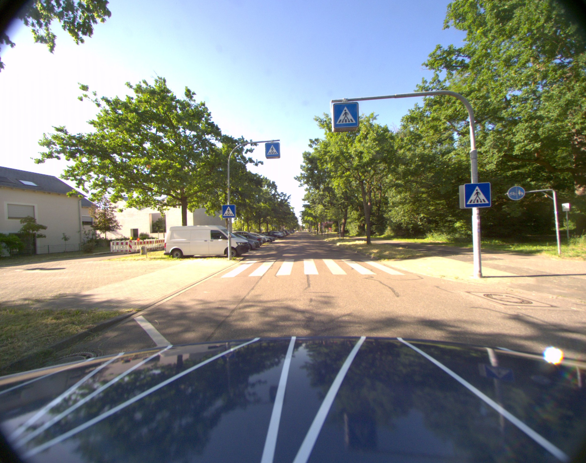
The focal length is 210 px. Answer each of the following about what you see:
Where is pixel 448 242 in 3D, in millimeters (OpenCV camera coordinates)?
(13498, 730, 18022)

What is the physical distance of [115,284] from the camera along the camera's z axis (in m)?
7.26

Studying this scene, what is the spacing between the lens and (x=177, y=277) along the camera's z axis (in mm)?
8199

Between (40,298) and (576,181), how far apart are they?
91.0 feet

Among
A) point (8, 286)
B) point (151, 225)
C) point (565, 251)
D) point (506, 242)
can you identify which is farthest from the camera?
point (151, 225)

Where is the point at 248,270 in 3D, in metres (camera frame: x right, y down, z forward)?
(-2.08, 1.64, 9.35)

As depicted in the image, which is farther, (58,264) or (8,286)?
(58,264)

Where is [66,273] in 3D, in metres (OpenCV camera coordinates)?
(-10.58, 1.85, 9.55)

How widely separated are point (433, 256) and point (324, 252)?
281 inches

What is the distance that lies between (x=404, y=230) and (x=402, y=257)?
1889cm

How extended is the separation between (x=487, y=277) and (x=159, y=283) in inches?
436

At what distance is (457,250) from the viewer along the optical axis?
12857 mm

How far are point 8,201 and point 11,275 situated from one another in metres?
19.2

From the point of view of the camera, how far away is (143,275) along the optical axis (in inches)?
344

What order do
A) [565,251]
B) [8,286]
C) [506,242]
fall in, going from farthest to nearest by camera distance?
[506,242], [565,251], [8,286]

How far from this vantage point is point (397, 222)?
80.0 ft

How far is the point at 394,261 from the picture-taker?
10.9 meters

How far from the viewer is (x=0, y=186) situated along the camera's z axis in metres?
19.4

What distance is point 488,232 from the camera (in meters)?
16.1

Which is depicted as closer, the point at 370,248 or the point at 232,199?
the point at 370,248

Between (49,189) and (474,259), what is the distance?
39323 mm

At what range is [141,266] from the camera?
1093cm

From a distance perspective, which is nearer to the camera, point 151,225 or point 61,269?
point 61,269
